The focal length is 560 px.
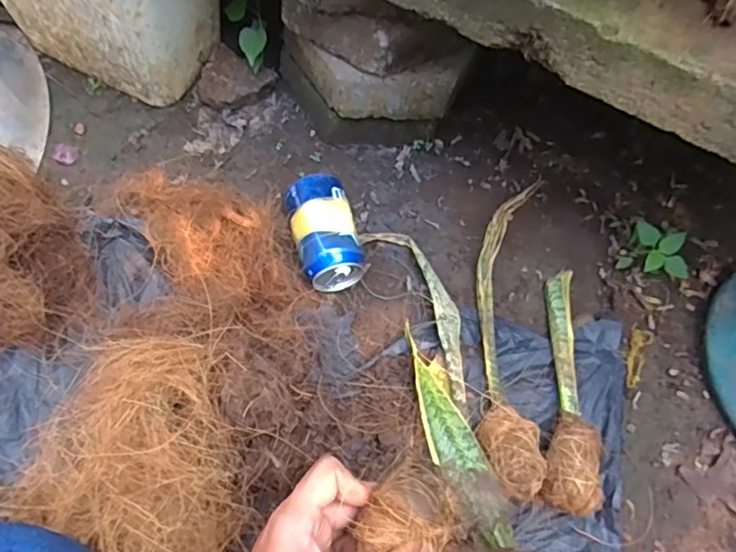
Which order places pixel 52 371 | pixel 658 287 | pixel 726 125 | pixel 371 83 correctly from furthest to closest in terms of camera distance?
pixel 658 287 → pixel 371 83 → pixel 52 371 → pixel 726 125

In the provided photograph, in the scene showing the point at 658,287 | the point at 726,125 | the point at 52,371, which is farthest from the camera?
the point at 658,287

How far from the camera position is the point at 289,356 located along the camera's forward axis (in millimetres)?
535

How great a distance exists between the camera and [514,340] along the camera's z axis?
1.927 ft

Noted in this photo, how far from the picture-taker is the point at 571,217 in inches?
26.26

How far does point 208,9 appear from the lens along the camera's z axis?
2.097 ft

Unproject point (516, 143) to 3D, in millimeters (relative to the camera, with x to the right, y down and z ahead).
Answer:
(181, -163, 698)

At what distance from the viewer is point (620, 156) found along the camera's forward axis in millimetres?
704

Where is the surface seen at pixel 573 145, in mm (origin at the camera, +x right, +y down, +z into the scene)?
(251, -160, 704)

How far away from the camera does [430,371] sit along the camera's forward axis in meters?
0.561

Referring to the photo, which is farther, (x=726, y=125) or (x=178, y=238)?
(x=178, y=238)

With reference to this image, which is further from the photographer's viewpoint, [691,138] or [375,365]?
[375,365]

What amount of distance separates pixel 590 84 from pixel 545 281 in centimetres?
26.0

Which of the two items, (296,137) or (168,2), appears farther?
(296,137)

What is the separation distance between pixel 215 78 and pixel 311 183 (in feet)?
0.674

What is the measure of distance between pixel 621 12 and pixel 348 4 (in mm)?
226

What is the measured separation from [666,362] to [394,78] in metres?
0.405

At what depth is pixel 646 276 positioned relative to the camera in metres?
0.641

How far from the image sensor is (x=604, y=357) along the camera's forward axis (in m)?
0.594

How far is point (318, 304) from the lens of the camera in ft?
1.890

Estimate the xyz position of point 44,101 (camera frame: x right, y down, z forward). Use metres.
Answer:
(-0.396, -0.214, 0.658)

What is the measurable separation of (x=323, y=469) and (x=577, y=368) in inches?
13.51

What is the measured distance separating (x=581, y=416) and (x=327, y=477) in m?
0.329
